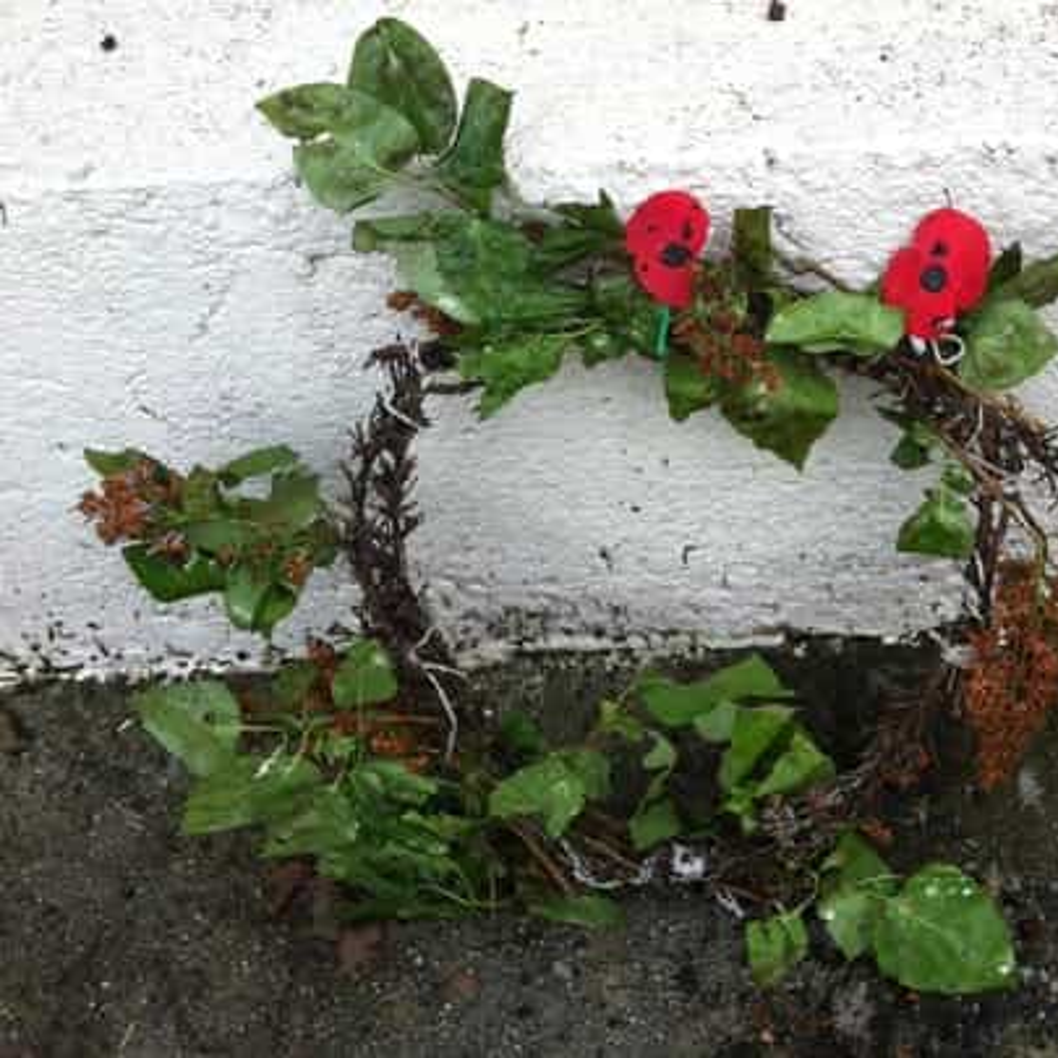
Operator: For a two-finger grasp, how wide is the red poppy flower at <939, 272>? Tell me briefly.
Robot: The real-world width of the red poppy flower at <939, 272> is close to 4.9 centimetres.
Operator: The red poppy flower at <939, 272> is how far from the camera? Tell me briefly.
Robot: The depth of the red poppy flower at <939, 272> is 76.3 centimetres.
